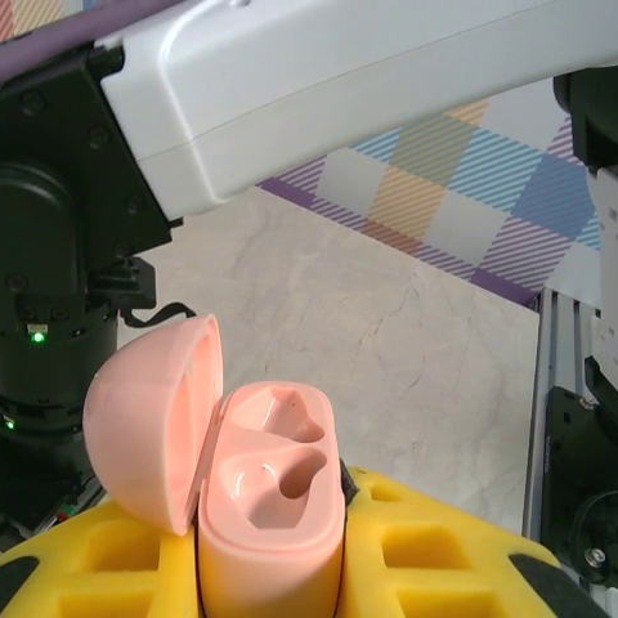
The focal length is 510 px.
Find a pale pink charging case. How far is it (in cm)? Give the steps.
Pixel: (269, 483)
Endpoints: (133, 341), (337, 593)
Span in the image = sqrt((337 - 133)**2 + (593 - 341)**2) = 324 px
Real span ~ 4.5 cm
Depth = focal length * real span / span in the image = 510 * 4.5 / 324 = 7.1 cm
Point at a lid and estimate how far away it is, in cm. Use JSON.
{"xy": [149, 417], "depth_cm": 6.6}
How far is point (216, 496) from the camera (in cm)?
6.9
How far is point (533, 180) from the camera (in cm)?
63.8
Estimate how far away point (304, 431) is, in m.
0.089
